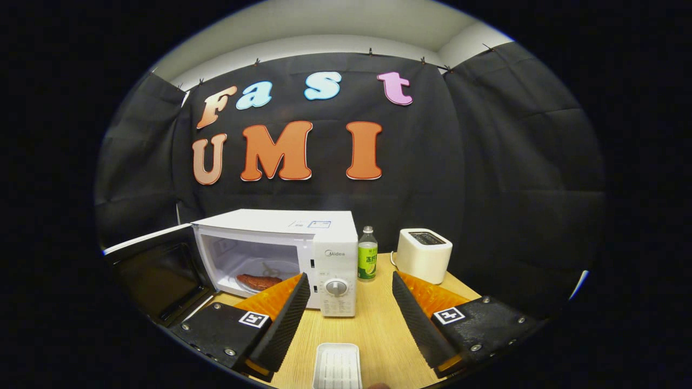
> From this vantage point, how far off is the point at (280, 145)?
73.8cm
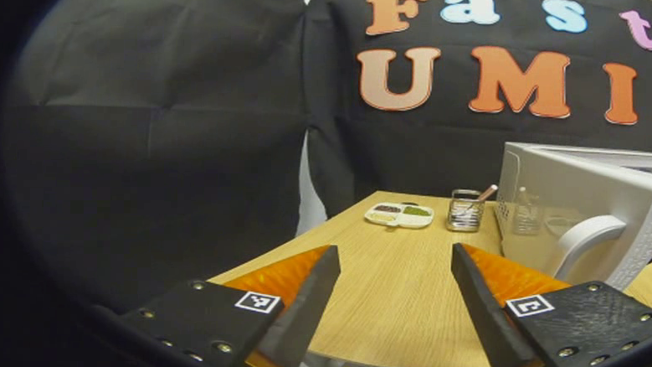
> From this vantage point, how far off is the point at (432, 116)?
84.9cm
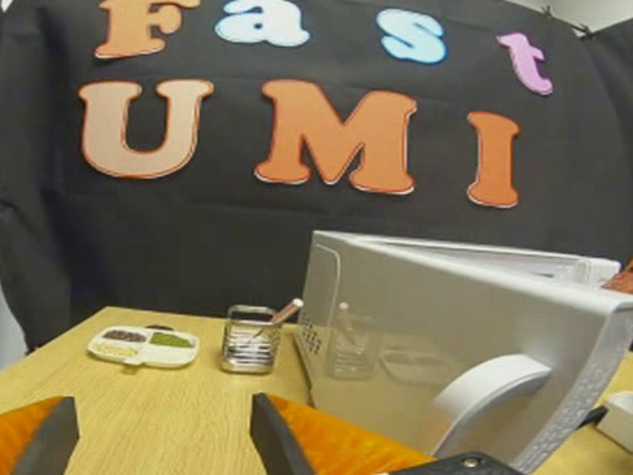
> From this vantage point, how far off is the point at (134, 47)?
86.9cm
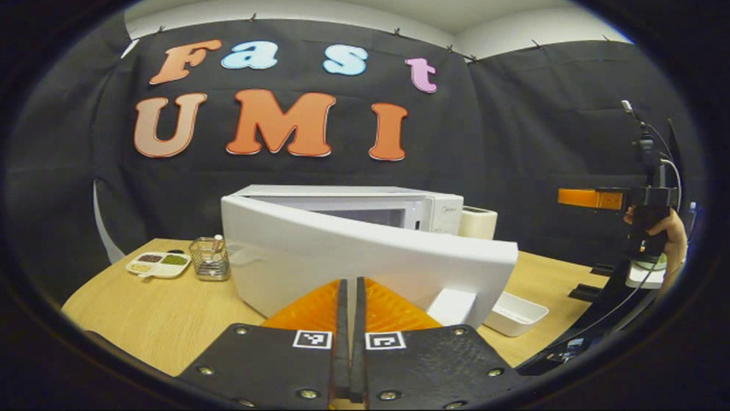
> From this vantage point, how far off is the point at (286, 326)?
8.7cm
